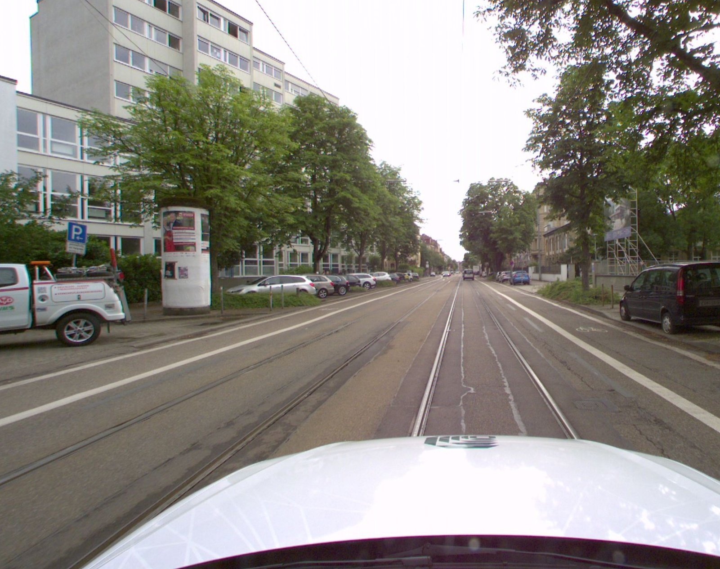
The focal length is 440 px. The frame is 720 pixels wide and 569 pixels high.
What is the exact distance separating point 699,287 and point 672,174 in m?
3.83

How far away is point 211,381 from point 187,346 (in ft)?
15.0

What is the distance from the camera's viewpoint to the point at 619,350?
7.60 metres

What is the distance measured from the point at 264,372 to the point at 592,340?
6726mm

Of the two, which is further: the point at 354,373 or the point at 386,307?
the point at 386,307

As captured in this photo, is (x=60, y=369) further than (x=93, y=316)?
No

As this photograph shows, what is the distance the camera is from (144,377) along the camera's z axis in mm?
7737

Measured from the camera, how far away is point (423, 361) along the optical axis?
734 centimetres

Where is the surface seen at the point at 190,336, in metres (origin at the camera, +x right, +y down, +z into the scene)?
(-4.37, 1.36, 13.16)

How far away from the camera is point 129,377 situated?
25.9 ft

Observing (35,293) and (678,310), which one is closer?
(678,310)

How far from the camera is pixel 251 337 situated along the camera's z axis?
1198 cm

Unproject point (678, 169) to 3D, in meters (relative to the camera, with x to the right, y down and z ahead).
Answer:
(9.35, -3.35, 11.11)

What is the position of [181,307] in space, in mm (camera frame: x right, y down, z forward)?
(-6082, 783, 17316)

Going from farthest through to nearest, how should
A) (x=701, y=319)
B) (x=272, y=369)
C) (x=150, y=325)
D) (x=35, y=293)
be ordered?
(x=150, y=325) > (x=35, y=293) > (x=701, y=319) > (x=272, y=369)

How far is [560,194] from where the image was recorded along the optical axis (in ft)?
64.0

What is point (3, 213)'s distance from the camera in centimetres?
1414

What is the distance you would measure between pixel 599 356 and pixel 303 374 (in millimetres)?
5035

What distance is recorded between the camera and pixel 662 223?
35.4 metres

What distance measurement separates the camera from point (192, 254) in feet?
57.0

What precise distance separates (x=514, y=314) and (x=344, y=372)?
30.3ft

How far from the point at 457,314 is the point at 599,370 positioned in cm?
917

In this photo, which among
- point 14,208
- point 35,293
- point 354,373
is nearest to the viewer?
point 354,373
